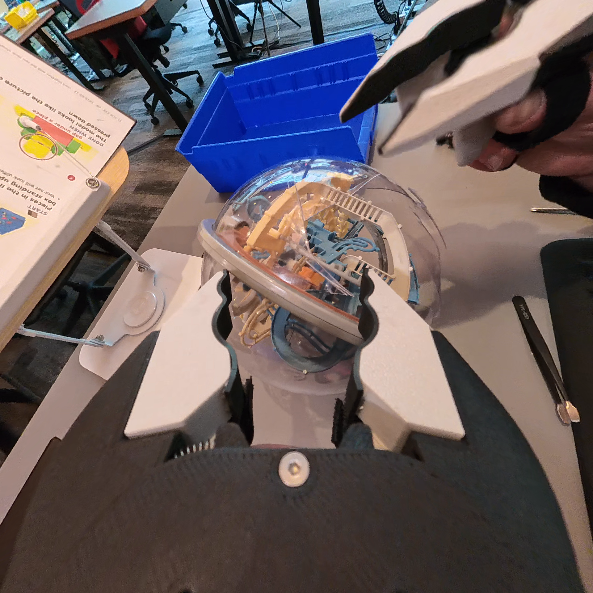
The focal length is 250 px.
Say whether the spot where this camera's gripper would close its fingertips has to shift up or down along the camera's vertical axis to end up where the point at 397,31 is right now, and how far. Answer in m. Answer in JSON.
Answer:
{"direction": "up", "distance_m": 1.904}

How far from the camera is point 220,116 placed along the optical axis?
1.558 ft

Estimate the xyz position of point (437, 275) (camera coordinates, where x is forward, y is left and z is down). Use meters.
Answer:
(0.169, -0.096, -0.014)

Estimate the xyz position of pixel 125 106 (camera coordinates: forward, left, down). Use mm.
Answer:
(2846, 1955, -2175)

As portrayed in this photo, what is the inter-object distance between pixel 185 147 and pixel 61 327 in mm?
1871

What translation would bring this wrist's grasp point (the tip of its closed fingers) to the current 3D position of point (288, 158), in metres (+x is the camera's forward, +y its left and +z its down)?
(0.215, 0.012, -0.188)

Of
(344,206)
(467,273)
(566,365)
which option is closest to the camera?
(344,206)

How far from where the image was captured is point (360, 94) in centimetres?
13.7

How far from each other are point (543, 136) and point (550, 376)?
207 millimetres

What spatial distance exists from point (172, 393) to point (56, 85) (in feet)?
1.34

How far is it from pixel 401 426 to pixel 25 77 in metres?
0.46

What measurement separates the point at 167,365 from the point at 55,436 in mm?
459

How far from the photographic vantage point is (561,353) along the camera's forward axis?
233 millimetres

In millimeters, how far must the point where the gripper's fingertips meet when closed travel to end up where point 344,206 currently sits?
51

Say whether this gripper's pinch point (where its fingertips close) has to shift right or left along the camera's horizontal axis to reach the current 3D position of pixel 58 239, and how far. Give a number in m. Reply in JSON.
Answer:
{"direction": "left", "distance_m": 0.238}

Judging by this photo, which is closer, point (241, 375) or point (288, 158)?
point (241, 375)

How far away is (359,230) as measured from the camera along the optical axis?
156 mm

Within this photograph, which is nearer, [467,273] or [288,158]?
[467,273]

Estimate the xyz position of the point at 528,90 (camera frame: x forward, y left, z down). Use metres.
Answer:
(0.113, -0.105, -0.093)

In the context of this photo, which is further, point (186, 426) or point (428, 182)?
point (428, 182)

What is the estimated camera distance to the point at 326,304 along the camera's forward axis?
128 mm

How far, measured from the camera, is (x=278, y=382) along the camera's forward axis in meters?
0.30

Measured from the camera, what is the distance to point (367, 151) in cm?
35.2

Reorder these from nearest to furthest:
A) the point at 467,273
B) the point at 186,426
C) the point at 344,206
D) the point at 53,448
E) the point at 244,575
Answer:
the point at 244,575, the point at 186,426, the point at 344,206, the point at 467,273, the point at 53,448

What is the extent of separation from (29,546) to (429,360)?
0.10 meters

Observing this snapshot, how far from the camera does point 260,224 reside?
0.15 metres

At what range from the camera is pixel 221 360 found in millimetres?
78
